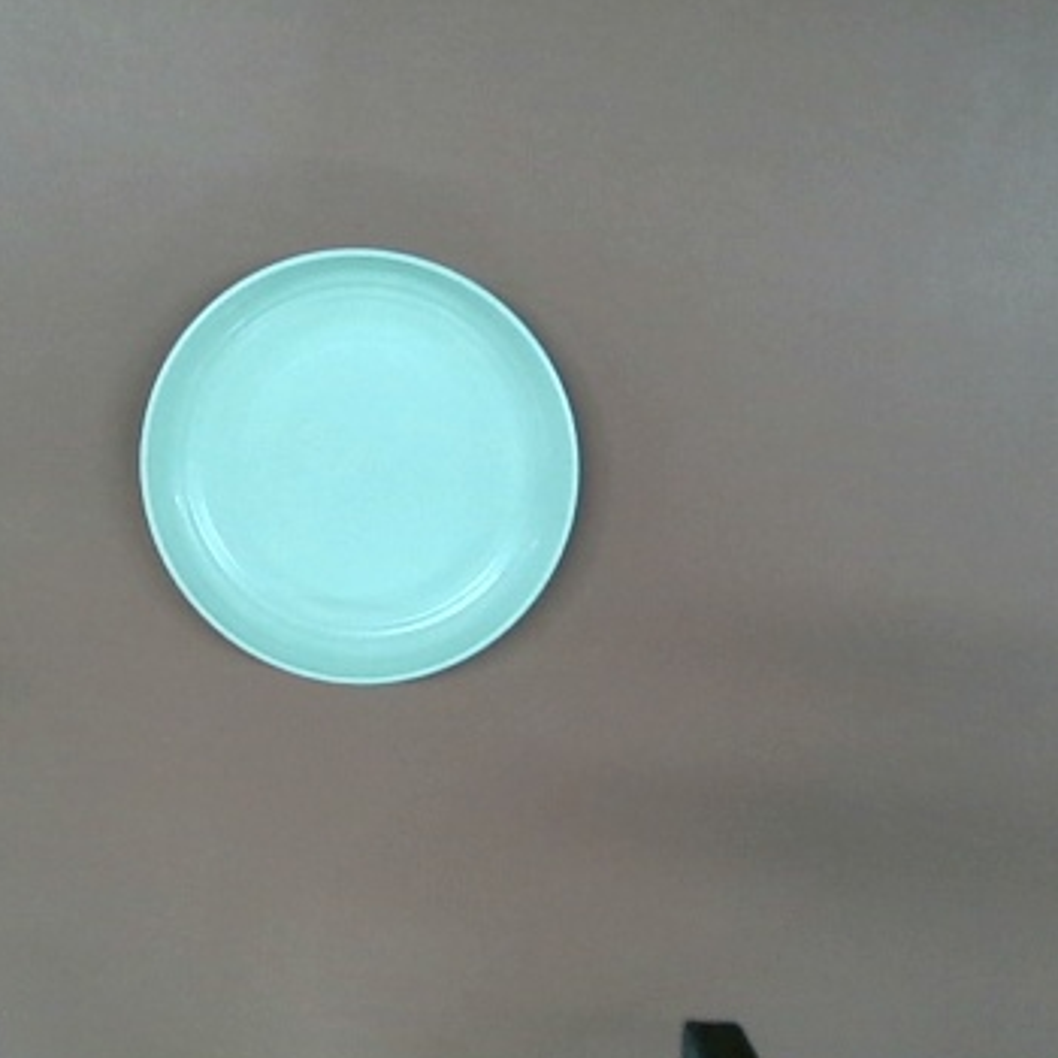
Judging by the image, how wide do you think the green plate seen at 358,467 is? 20.1 cm
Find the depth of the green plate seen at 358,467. 55.1 cm
